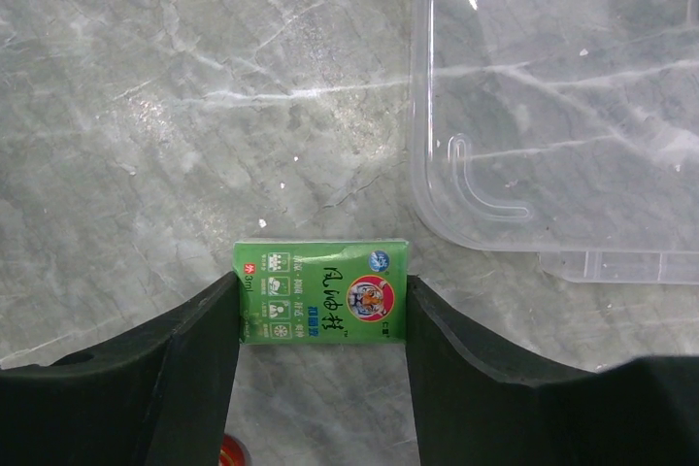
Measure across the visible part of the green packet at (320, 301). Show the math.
Actual size ≈ 3.2 cm
Endpoints: (320, 242), (320, 342)
Size in the image = 342 - 242 = 100 px
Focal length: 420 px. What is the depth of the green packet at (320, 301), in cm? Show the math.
Depth = focal length × actual size / size in the image = 420 × 3.2 / 100 = 13.4 cm
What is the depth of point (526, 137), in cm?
14.6
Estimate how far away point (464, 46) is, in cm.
14.4
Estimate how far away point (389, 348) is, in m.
0.156
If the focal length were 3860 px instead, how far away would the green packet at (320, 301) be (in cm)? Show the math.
Depth = focal length × actual size / size in the image = 3860 × 3.2 / 100 = 123.5 cm
